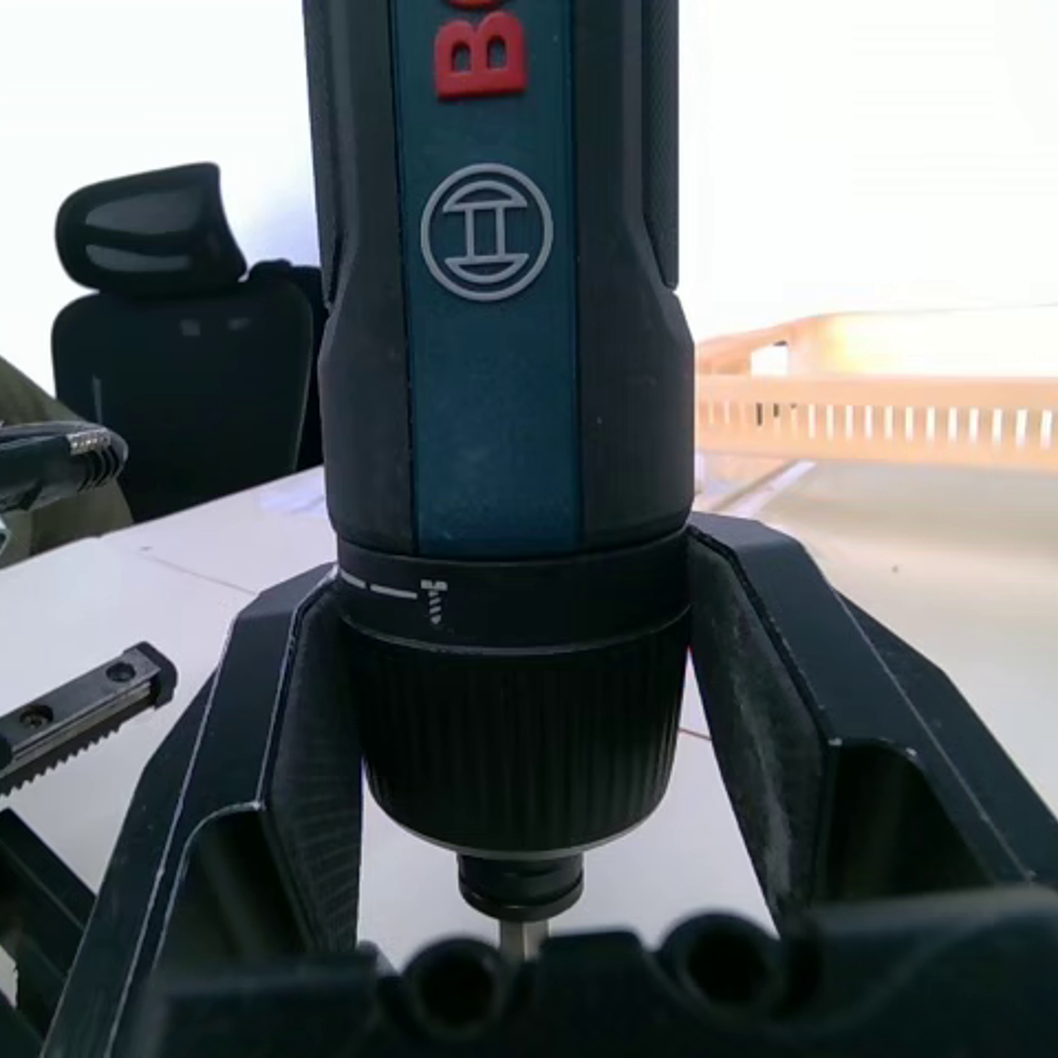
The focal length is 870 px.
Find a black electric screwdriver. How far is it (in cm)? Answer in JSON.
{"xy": [510, 358], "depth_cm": 7.6}
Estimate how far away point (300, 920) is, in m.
0.065
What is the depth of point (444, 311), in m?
0.076
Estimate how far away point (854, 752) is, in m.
0.060
